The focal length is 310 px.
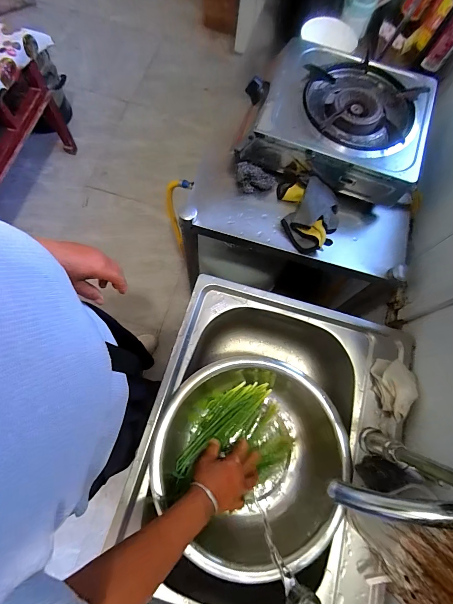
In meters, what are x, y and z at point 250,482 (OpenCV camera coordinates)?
(0.043, 0.316, 0.534)

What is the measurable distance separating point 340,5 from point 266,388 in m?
0.97

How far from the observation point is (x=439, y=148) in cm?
71.5

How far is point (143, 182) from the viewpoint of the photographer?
1.54 m

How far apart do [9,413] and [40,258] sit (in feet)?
0.44

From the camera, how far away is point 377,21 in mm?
843

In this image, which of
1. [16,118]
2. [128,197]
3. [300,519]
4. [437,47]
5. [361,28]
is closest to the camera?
[300,519]

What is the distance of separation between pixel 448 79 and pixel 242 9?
1508mm

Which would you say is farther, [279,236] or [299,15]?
[299,15]

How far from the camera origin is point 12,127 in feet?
3.74

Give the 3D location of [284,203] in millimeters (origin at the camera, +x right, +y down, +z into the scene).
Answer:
(127, -215, 664)

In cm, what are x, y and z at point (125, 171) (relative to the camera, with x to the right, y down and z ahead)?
(-52.1, -67.4, 157.6)

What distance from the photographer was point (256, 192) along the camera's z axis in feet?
2.19

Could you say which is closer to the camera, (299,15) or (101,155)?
(299,15)

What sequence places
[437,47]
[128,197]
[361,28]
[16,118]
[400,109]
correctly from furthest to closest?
1. [128,197]
2. [16,118]
3. [361,28]
4. [437,47]
5. [400,109]

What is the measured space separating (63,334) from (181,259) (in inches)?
47.50

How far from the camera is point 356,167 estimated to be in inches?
23.07

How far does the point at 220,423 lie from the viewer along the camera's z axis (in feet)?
1.97

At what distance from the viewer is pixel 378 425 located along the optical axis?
20.91 inches

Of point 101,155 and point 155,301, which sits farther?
point 101,155

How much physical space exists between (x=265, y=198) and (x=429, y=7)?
2.172 ft

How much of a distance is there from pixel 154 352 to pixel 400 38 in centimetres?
127.7

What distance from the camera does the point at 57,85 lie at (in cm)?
145.2
